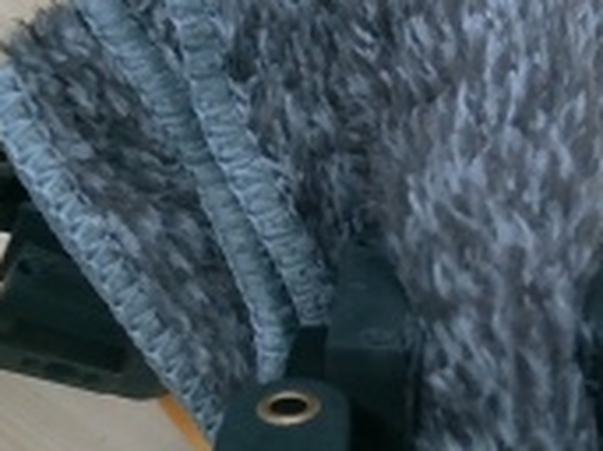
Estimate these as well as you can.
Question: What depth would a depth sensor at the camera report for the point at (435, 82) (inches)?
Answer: 3.3in

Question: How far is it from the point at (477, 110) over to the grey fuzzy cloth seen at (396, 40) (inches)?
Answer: 0.6in

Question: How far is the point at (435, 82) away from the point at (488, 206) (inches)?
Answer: 0.6in

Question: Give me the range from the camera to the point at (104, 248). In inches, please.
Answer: 4.2in

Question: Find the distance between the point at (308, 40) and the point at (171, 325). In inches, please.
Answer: 1.7in

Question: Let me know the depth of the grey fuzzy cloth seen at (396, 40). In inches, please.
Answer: 3.5in

